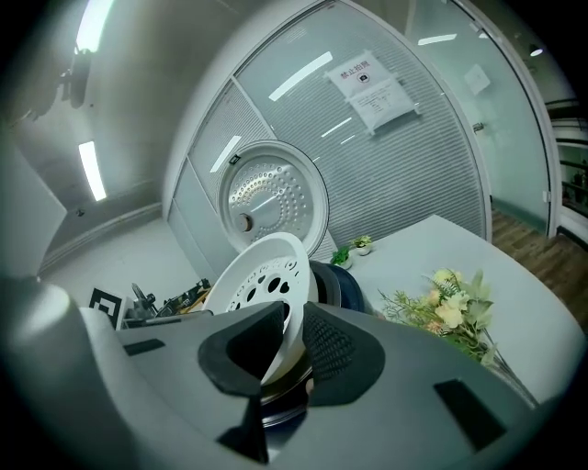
depth reading for the spot at pixel (x=379, y=162)	26.3 inches.
the spot at pixel (x=382, y=141) vs the spot at pixel (x=265, y=149) depth delta	14.9 inches.
the spot at pixel (x=175, y=218) depth estimate	87.9 inches.
the spot at pixel (x=388, y=283) z-depth	13.7 inches.
relative depth the spot at pixel (x=205, y=267) wrt the spot at pixel (x=322, y=226)	83.1 inches.
Distance (the spot at pixel (x=205, y=267), the spot at pixel (x=388, y=283))	111.3 inches.
